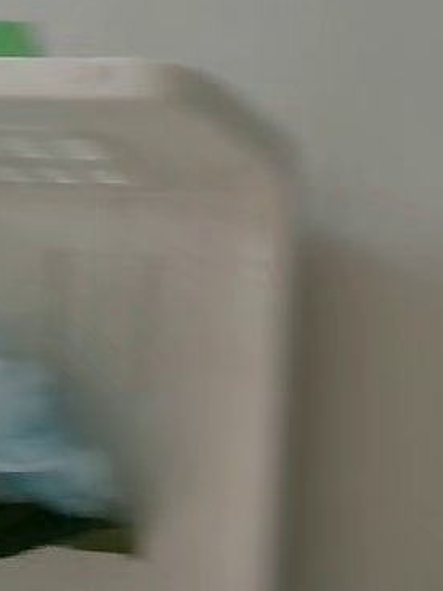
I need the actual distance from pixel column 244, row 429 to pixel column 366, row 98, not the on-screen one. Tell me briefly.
Just about 17.9 cm.
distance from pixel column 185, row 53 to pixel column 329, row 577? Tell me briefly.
~28.4 cm
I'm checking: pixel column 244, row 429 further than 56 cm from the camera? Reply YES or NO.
NO
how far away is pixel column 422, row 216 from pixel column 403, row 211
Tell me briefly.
About 1.0 cm, straight-line.
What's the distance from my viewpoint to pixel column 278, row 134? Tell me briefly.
Its depth is about 32.6 cm.
